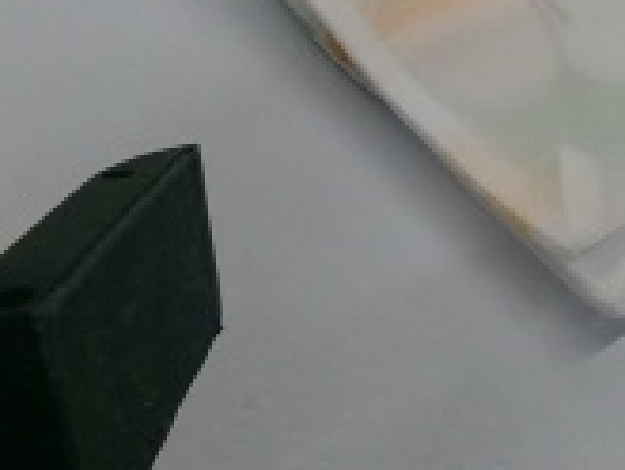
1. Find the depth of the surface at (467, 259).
7.3 in
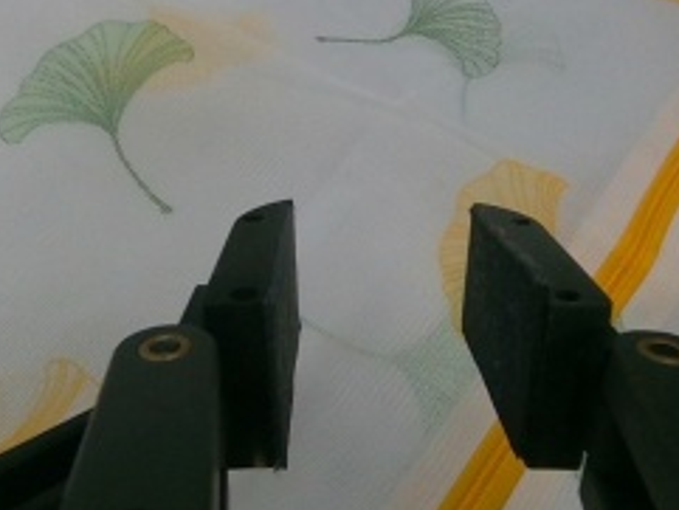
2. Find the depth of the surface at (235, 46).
7.4 in
